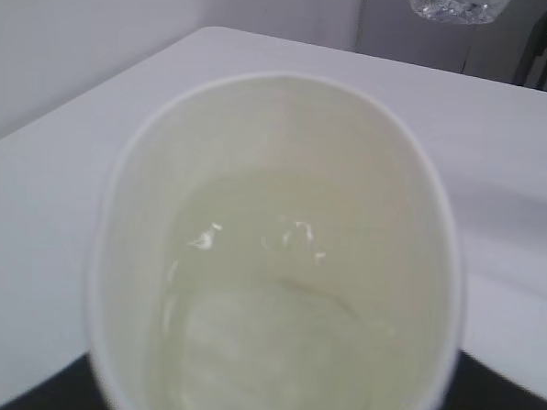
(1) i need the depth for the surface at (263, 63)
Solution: 0.637 meters
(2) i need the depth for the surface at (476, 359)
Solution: 0.302 meters
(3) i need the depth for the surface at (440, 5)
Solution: 0.263 meters
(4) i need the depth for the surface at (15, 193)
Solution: 0.418 meters
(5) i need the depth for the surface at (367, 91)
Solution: 0.581 meters
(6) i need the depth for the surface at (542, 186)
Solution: 0.442 meters
